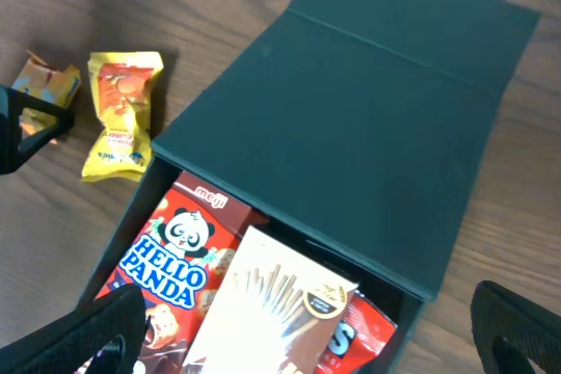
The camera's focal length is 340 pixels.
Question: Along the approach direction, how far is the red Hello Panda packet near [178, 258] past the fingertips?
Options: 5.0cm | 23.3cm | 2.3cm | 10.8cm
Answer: 10.8cm

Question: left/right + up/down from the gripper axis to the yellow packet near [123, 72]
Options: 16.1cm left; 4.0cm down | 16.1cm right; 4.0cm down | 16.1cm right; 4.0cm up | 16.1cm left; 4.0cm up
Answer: 16.1cm left; 4.0cm up

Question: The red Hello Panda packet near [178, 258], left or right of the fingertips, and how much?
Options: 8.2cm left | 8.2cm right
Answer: 8.2cm left

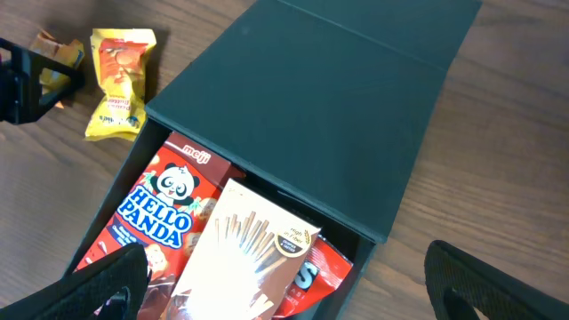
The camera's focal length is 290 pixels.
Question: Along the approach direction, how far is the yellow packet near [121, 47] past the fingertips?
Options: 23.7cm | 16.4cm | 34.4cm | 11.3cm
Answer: 23.7cm

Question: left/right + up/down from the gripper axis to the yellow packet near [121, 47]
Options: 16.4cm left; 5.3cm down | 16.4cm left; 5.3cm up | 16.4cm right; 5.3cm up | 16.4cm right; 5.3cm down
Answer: 16.4cm left; 5.3cm up

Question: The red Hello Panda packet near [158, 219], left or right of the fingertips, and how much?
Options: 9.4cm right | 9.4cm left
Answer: 9.4cm left

